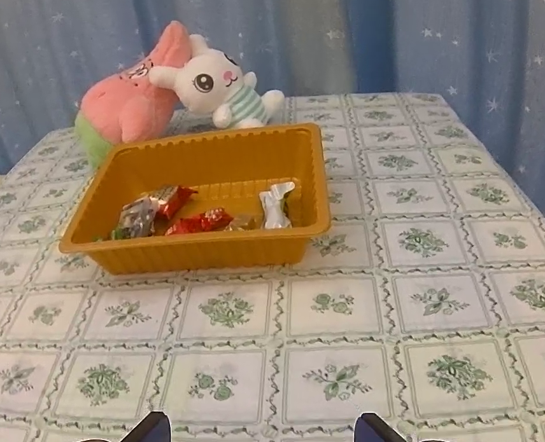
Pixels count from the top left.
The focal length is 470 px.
### Relative to the camera, is the surface at (86, 242) nearer than the surface at (504, 63)? (yes/no)
yes

### Quick one: depth of the surface at (22, 114) in centimetres?
124.3 centimeters

### From the camera, how far is the surface at (290, 74) in centimetres?
92.8 centimeters

### What's the depth to the surface at (136, 278) in centimetres?
50.0 centimeters

### which one closer to camera, the surface at (413, 124) or the surface at (121, 329)?
the surface at (121, 329)

### How far are the surface at (504, 63) and the surface at (121, 329) from each other in centimetres?
84.9 centimeters

### How far apart, point to point, are the surface at (86, 242) and the surface at (22, 114) in centimetres?
98.0 centimeters

